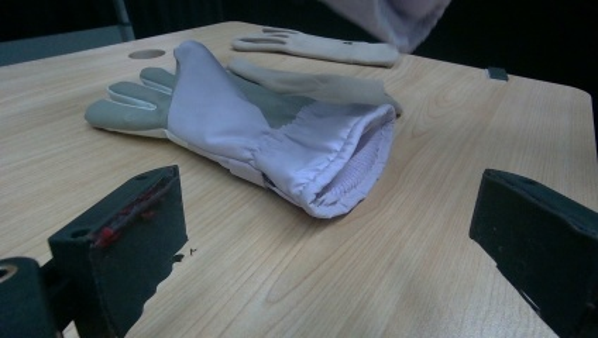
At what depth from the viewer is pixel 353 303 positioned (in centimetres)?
13.8

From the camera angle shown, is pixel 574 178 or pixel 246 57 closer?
pixel 574 178

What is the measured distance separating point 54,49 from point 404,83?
3.876 feet

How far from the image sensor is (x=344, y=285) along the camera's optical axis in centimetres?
14.5

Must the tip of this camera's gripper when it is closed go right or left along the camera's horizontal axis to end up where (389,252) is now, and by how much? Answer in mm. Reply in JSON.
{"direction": "right", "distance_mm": 38}

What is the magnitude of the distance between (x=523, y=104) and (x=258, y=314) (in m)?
0.343

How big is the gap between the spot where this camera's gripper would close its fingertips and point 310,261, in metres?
0.058

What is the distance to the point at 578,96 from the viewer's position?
34.0cm

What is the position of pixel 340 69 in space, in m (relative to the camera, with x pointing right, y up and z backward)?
(0.054, 0.130, -0.399)

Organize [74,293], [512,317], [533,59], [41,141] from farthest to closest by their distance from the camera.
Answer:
[533,59]
[41,141]
[512,317]
[74,293]

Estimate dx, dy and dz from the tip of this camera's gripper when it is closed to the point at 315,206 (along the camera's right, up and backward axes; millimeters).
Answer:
(-1, -13, -52)

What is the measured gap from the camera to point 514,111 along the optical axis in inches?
12.11

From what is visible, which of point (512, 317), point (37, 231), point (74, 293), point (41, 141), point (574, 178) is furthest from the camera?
point (41, 141)

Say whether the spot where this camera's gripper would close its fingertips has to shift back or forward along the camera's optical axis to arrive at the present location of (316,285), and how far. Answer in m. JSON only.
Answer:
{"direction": "forward", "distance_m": 0.031}

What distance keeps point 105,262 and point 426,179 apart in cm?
20.1

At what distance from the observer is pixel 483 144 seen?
0.255 m

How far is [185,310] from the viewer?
0.437 feet

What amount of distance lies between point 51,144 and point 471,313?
0.303 meters

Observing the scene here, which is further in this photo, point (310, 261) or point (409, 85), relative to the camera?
point (409, 85)

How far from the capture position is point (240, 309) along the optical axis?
135mm

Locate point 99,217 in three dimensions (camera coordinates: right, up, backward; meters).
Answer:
(-0.041, -0.010, -0.062)

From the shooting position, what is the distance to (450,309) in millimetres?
137

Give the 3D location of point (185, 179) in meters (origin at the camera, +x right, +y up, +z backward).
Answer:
(-0.077, -0.007, -0.208)

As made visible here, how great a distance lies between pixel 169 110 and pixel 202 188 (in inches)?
2.68

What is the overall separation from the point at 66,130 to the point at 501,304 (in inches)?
12.87

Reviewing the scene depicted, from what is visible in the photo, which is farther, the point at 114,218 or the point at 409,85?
the point at 409,85

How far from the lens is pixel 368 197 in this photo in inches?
7.76
